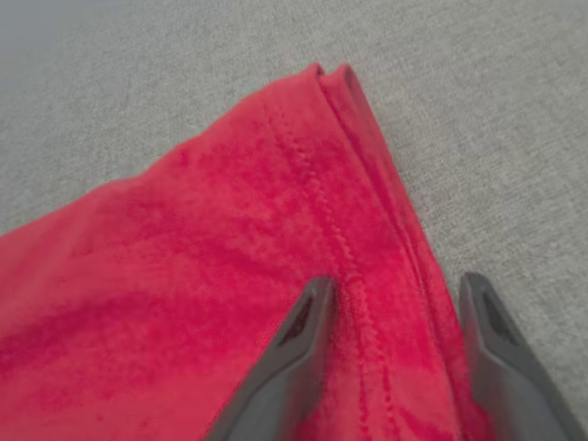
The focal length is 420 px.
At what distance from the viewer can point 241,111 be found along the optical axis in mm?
114

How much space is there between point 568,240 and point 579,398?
1.33 inches

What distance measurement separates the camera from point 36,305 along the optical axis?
0.396 feet

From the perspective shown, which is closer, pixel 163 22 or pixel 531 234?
pixel 531 234

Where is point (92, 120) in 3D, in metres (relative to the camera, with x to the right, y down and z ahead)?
(-0.076, -0.038, 0.186)

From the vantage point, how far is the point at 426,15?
14.2 cm

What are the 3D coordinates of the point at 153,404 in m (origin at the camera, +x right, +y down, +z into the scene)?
(-0.032, 0.043, 0.103)

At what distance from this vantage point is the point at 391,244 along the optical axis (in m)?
0.10

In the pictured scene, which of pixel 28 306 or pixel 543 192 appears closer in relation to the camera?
pixel 543 192

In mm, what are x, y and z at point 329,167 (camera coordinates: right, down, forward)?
(9, -13, 104)

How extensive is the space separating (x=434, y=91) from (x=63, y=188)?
0.13 m

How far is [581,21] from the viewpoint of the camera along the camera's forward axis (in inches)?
4.46

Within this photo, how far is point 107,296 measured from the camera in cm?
11.5

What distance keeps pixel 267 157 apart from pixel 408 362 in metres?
0.06

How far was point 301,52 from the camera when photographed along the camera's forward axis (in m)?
0.16

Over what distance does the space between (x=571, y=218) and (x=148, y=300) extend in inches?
4.07

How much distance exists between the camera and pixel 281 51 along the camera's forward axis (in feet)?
0.53

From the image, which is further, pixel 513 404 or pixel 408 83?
pixel 408 83

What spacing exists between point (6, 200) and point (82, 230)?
7.2cm

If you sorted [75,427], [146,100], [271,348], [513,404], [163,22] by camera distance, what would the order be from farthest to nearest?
[163,22], [146,100], [75,427], [271,348], [513,404]

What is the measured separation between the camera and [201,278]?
11.1cm

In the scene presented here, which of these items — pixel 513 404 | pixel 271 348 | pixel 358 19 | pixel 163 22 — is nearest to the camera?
pixel 513 404

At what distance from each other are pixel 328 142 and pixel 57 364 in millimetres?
88
